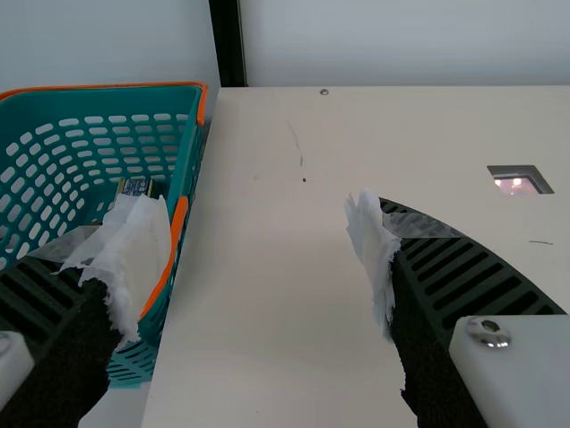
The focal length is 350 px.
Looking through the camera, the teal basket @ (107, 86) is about 491 millimetres away.
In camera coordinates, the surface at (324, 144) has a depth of 461 millimetres.
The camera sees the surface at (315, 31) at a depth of 544 millimetres.
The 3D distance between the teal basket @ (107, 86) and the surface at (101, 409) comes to 409 millimetres.
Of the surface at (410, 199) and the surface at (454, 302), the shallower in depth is the surface at (454, 302).
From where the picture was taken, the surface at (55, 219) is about 501 millimetres away.
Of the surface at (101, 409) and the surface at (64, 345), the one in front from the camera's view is the surface at (64, 345).
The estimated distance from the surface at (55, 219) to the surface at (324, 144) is 399 millimetres.
